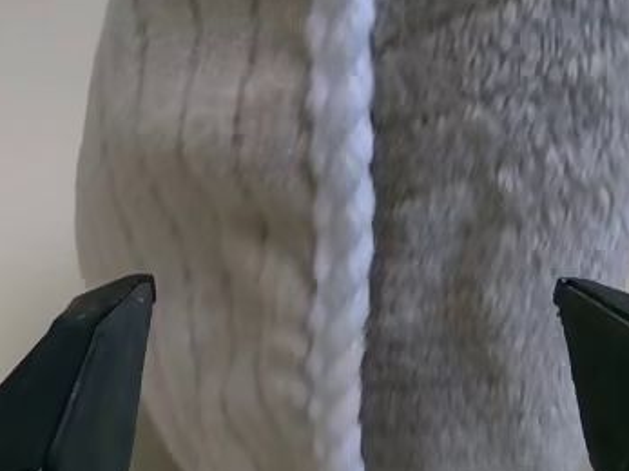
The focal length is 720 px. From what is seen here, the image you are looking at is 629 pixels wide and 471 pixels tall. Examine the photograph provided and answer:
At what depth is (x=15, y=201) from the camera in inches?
16.38

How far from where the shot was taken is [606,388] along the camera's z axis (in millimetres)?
102

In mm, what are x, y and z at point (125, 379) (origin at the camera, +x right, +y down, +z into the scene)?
(-28, 21, 105)

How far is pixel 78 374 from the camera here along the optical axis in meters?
0.09

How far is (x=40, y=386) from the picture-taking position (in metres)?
0.08

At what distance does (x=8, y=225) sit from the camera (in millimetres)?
399

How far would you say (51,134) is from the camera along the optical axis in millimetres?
481

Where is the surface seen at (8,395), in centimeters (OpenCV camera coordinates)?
(-3.6, 1.9, 8.2)

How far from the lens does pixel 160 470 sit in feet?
0.96

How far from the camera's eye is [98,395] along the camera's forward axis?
91 millimetres

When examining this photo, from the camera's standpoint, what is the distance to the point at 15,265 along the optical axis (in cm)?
37.5

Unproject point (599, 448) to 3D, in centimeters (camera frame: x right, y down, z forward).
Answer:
(4.0, 3.0, 10.3)
